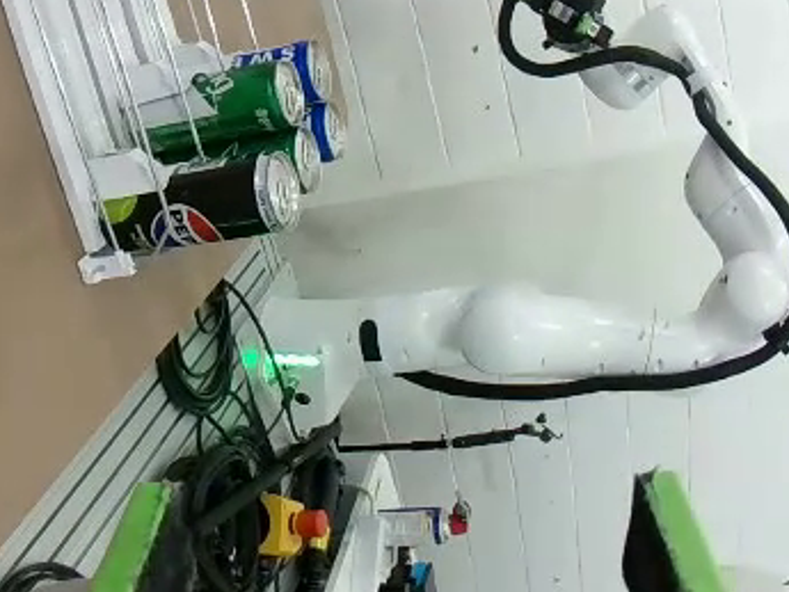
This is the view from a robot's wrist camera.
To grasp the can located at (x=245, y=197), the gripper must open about five centimetres.
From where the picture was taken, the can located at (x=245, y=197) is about fifty-three centimetres away.
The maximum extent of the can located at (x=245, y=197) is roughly fourteen centimetres.
